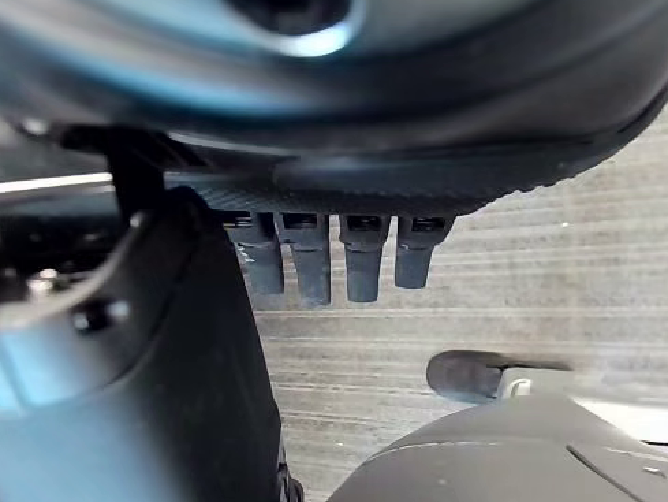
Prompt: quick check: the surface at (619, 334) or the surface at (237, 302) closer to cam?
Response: The surface at (237, 302)

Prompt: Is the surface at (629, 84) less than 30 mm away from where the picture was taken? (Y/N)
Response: N

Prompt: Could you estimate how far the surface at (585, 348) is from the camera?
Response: 478 mm

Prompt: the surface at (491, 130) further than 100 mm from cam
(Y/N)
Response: N

